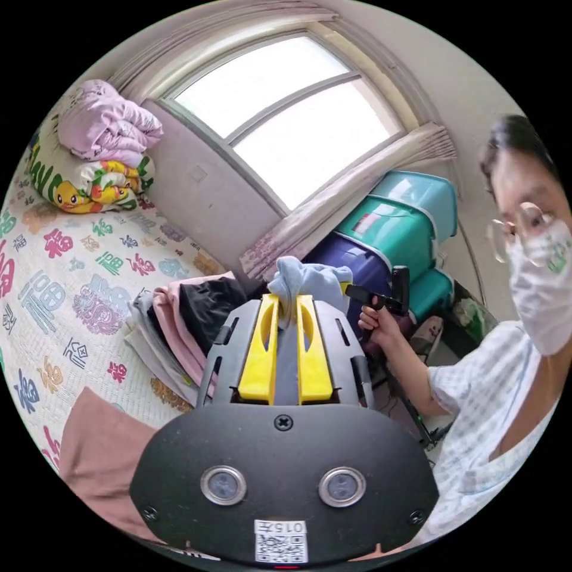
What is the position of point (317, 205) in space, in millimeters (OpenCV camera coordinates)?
(135, -407, 731)

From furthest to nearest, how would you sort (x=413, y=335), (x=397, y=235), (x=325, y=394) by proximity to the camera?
(x=413, y=335) > (x=397, y=235) > (x=325, y=394)

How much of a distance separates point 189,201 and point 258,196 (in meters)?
0.359

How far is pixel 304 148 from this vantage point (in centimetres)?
81.4

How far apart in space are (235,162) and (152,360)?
0.892 m

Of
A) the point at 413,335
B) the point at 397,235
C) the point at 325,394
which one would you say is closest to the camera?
the point at 325,394

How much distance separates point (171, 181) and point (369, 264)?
3.271 ft

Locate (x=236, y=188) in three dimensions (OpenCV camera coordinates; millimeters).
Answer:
(-266, -516, 724)

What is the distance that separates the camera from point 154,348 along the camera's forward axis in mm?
250

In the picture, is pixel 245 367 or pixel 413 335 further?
pixel 413 335

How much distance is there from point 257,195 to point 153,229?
0.531m

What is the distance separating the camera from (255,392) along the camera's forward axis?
0.197ft

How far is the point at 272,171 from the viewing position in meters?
0.856

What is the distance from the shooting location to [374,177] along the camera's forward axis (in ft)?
2.304

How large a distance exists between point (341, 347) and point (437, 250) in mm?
783

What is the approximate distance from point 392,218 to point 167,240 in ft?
3.170

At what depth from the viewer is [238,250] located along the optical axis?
884 mm

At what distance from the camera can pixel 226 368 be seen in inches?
2.69

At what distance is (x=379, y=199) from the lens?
0.661 meters

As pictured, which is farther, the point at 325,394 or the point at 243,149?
the point at 243,149

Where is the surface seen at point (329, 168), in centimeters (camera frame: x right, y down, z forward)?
(26.1, -79.5, 89.8)

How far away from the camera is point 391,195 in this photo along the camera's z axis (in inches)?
24.29
